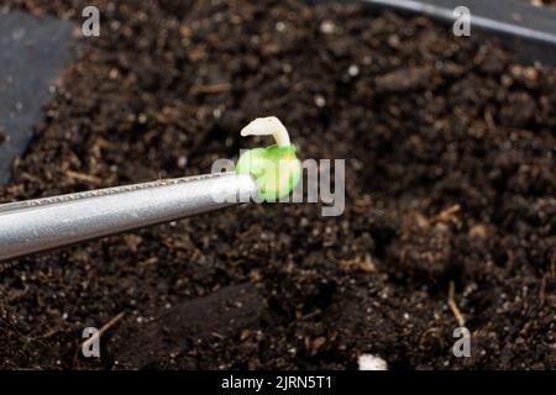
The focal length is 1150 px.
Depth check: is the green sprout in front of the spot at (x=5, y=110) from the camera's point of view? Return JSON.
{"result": true}

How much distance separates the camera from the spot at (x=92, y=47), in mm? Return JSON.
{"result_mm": 218}

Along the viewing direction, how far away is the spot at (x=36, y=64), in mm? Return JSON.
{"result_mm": 213}

